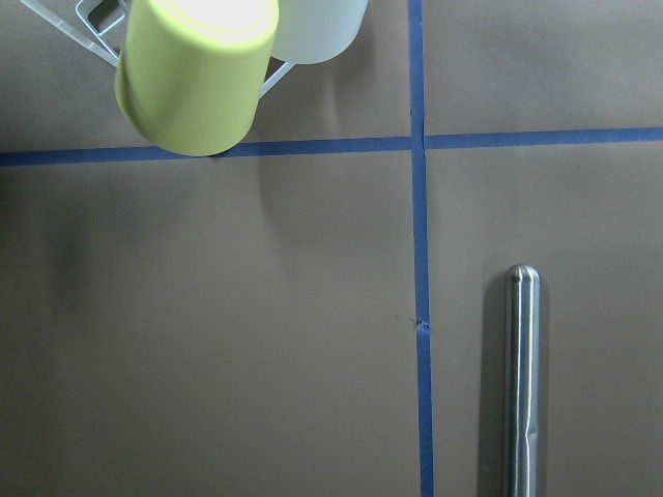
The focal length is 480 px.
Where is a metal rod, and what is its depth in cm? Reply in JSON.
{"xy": [523, 282], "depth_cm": 33.6}
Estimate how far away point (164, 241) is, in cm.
35.2
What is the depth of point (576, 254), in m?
0.35
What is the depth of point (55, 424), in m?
0.36
